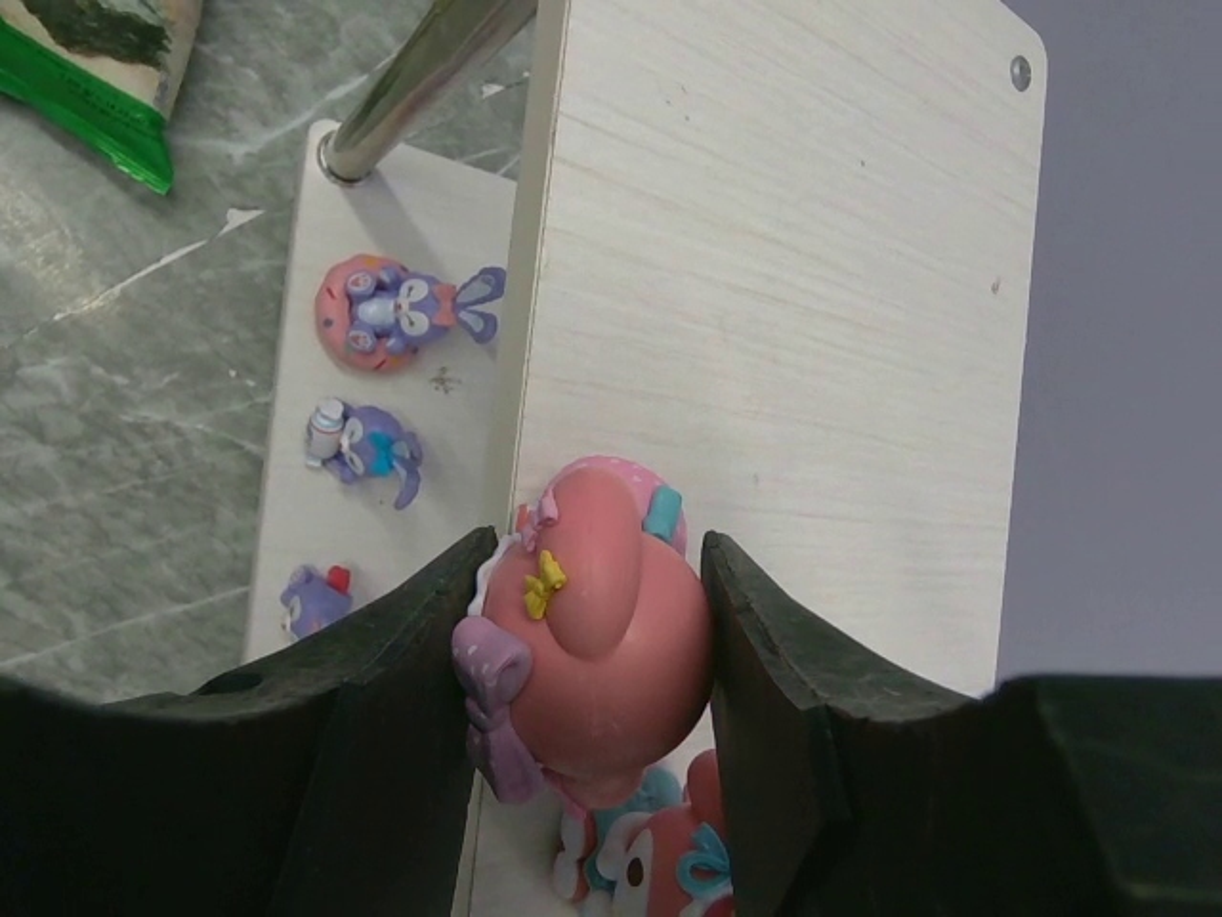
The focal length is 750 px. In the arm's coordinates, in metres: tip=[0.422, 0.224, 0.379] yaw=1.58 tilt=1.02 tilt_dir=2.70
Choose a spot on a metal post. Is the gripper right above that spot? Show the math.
Metal post: pixel (461, 33)
Where the gripper would land: (598, 547)
Offset right in the image ≈ 0.020 m (measured parallel to the ground, though from here the point appears left of the landing spot)
Offset up in the image ≈ 0.166 m
Image right, in the arm's axes = (cos(yaw), sin(yaw)) = (cos(1.58), sin(1.58)) = (-0.009, 1.000)
Image up, in the arm's axes = (-sin(yaw), cos(yaw)) = (-1.000, -0.009)
Move = offset right * image right + offset up * image up = 0.020 * (-0.009, 1.000) + 0.166 * (-1.000, -0.009) = (-0.166, 0.019) m
Goal = tip + move = (0.422, 0.224) + (-0.166, 0.019) = (0.256, 0.243) m
Distance to move = sqrt((-0.166)^2 + 0.019^2) = 0.167 m
Lined up (within 0.02 m)? 0.167 >= 0.02, so no
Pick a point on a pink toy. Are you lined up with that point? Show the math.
Pink toy: pixel (583, 644)
Where the gripper would land: (598, 547)
Offset right in the image ≈ -0.023 m
Offset up in the image ≈ -0.009 m
Image right, in the arm's axes = (cos(yaw), sin(yaw)) = (cos(1.58), sin(1.58)) = (-0.009, 1.000)
Image up, in the arm's axes = (-sin(yaw), cos(yaw)) = (-1.000, -0.009)
Move = offset right * image right + offset up * image up = -0.023 * (-0.009, 1.000) + (-0.009) * (-1.000, -0.009) = (0.009, -0.023) m
Goal = tip + move = (0.422, 0.224) + (0.009, -0.023) = (0.431, 0.201) m
Distance to move = sqrt(0.009^2 + (-0.023)^2) = 0.025 m
Lined up (within 0.02 m)? 0.025 >= 0.02, so no
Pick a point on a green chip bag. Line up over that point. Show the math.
Green chip bag: pixel (100, 65)
Where the gripper would land: (598, 547)
Offset right in the image ≈ -0.086 m
Offset up in the image ≈ 0.200 m
Image right, in the arm's axes = (cos(yaw), sin(yaw)) = (cos(1.58), sin(1.58)) = (-0.009, 1.000)
Image up, in the arm's axes = (-sin(yaw), cos(yaw)) = (-1.000, -0.009)
Move = offset right * image right + offset up * image up = -0.086 * (-0.009, 1.000) + 0.200 * (-1.000, -0.009) = (-0.199, -0.088) m
Goal = tip + move = (0.422, 0.224) + (-0.199, -0.088) = (0.223, 0.136) m
Distance to move = sqrt((-0.199)^2 + (-0.088)^2) = 0.218 m
Already lined up (within 0.02 m)? 0.218 >= 0.02, so no
